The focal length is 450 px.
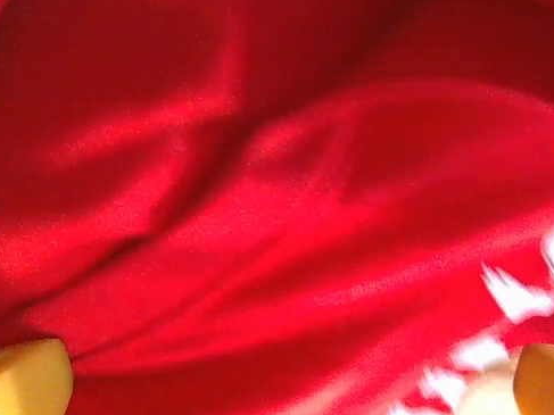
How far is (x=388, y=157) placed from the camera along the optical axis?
0.11 metres

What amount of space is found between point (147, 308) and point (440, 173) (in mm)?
80

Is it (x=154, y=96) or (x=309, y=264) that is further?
(x=309, y=264)

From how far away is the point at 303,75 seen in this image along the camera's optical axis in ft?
0.31

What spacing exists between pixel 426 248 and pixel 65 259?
8.7 cm

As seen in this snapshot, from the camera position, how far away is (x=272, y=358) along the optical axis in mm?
118

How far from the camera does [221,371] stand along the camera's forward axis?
115mm

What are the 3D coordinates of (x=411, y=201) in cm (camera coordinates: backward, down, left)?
(-11.7, -0.2, -3.5)

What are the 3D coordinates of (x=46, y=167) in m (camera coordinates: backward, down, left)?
(-0.084, -0.007, 0.043)

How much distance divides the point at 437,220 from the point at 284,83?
58 mm

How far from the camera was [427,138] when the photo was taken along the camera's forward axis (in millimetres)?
111

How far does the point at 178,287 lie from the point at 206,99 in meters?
0.04

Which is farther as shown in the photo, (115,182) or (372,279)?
(372,279)

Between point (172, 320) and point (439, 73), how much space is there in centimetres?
8.6

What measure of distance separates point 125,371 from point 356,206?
0.07 meters

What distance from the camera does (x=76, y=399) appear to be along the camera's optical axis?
0.348ft

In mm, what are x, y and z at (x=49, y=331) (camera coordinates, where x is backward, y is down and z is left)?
(-95, 26, 48)

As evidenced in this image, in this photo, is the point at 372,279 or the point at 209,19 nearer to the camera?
the point at 209,19

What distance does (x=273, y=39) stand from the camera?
9.0cm

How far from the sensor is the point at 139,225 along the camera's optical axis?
0.305 ft

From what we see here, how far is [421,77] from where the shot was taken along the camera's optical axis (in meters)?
0.10
